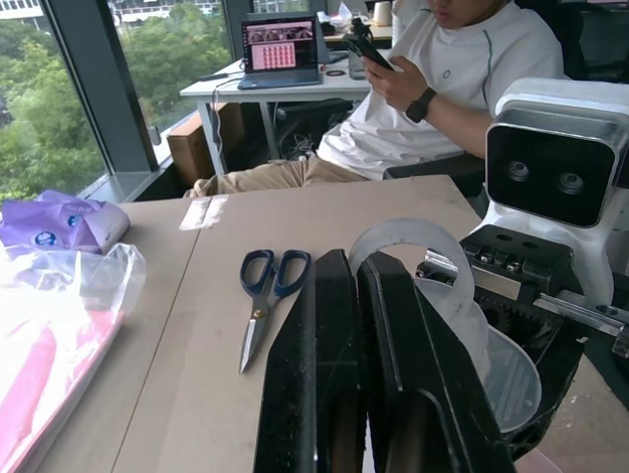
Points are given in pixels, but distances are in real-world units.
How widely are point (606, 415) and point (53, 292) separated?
0.497 meters

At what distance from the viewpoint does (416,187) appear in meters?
0.598

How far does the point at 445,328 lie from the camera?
0.223 feet

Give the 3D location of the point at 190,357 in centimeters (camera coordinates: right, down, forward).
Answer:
(-11.1, 10.9, 35.5)

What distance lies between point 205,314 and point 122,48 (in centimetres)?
119.6

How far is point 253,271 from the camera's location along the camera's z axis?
17.71 inches

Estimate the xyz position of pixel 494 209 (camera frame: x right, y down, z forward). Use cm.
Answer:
(7.5, -1.1, 16.4)

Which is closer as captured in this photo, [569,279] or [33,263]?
[569,279]

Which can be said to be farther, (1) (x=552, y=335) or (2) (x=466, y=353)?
(1) (x=552, y=335)

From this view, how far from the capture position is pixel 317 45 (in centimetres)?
134.2

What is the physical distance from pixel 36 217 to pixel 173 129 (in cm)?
108.9

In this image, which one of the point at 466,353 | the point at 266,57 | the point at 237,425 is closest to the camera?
the point at 466,353

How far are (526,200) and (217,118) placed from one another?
4.305ft

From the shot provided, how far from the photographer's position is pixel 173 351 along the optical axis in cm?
36.1

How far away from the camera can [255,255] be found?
469mm

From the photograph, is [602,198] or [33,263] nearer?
[602,198]

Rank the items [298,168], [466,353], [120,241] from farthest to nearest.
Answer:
1. [298,168]
2. [120,241]
3. [466,353]

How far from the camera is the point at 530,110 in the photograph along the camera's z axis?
0.446 ft

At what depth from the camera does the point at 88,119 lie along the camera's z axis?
1347mm

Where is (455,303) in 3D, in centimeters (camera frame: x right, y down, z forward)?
(3.6, 1.7, 10.1)

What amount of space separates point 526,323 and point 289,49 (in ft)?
4.587

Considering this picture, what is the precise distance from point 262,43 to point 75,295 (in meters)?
1.210

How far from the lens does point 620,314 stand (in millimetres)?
127
